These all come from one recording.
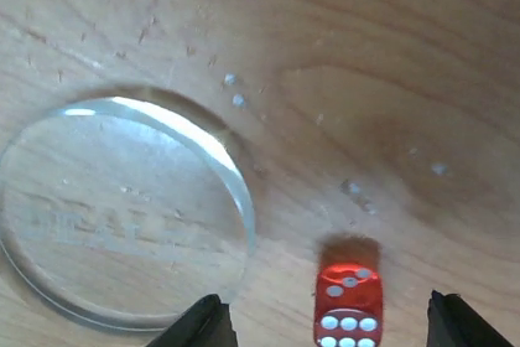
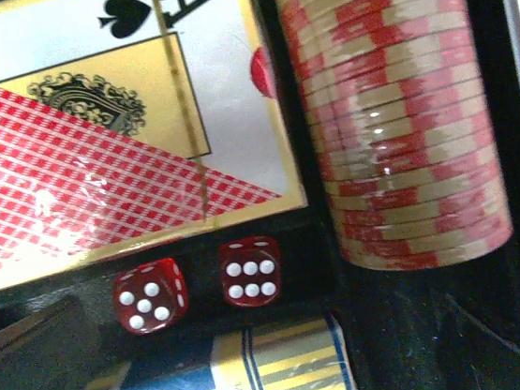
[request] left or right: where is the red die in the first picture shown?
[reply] right
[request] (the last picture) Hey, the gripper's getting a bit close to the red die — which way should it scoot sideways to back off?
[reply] right
